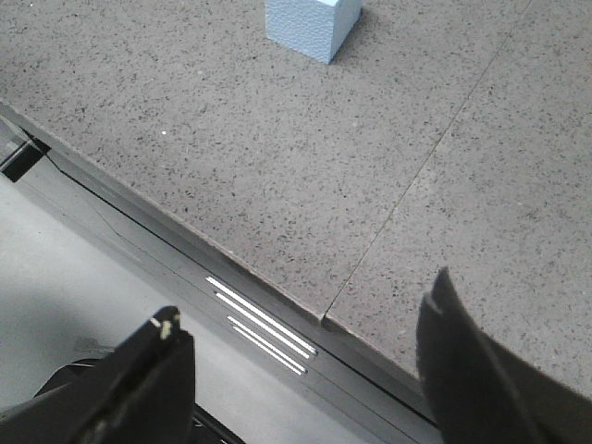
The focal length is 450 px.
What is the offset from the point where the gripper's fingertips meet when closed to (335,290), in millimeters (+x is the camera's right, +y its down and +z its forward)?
(25, 21, 187)

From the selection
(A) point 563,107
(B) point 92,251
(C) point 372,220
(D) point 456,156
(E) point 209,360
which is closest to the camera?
(C) point 372,220

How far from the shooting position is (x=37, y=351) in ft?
3.620

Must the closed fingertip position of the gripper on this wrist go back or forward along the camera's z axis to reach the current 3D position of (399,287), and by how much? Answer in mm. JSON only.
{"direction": "forward", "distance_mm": 190}

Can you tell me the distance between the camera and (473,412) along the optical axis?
0.276 feet

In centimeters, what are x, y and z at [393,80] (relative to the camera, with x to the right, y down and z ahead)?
(8.3, -10.7, 37.7)

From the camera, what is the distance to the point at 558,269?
315 mm

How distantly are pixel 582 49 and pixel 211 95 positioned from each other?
0.322 metres

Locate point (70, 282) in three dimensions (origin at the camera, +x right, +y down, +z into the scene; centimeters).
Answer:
(-56.8, 18.2, 117.3)

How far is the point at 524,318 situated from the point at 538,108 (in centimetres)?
17.4

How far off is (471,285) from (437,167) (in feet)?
0.298

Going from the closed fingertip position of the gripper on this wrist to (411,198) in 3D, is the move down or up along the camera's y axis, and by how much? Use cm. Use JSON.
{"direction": "up", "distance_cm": 4.1}

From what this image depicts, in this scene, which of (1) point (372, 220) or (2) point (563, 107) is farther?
(2) point (563, 107)

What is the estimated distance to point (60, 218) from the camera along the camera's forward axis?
123.7 cm

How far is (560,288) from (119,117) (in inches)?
13.40

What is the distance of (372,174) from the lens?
13.41 inches

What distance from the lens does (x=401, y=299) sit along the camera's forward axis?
0.993 ft

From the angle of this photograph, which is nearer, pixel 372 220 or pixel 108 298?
pixel 372 220

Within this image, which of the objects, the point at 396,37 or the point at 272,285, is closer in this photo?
the point at 272,285

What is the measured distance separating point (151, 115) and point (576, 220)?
0.326 metres

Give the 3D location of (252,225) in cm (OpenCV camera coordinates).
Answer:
(-2.9, 1.0, 32.1)

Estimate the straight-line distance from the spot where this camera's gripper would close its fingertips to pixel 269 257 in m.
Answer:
0.196

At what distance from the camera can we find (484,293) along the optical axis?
0.306 metres

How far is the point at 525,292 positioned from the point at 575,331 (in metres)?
0.037

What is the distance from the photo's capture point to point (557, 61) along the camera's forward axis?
39.1 cm

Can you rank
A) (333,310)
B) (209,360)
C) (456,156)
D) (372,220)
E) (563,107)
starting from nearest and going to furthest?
1. (333,310)
2. (372,220)
3. (456,156)
4. (563,107)
5. (209,360)

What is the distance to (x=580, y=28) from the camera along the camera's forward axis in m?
0.409
